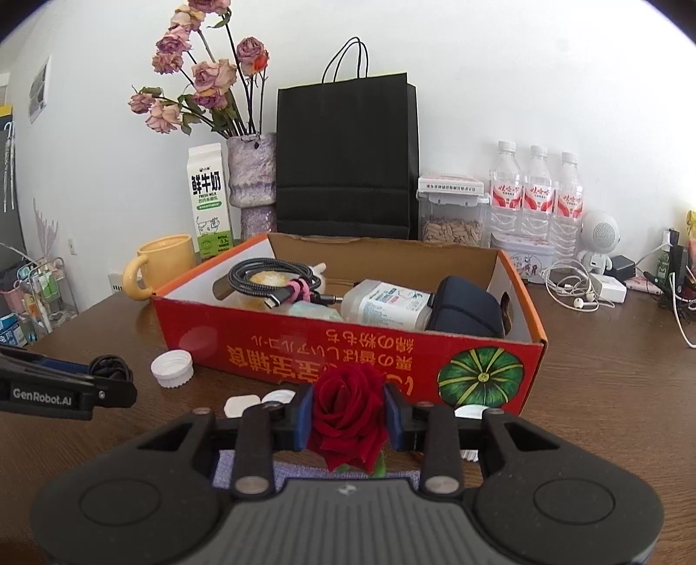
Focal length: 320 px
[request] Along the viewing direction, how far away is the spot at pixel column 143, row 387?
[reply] 10 inches.
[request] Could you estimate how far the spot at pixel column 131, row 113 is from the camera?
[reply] 28 inches.
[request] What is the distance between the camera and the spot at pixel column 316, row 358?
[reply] 9 inches.
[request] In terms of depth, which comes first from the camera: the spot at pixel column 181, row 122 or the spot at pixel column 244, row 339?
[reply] The spot at pixel column 244, row 339.
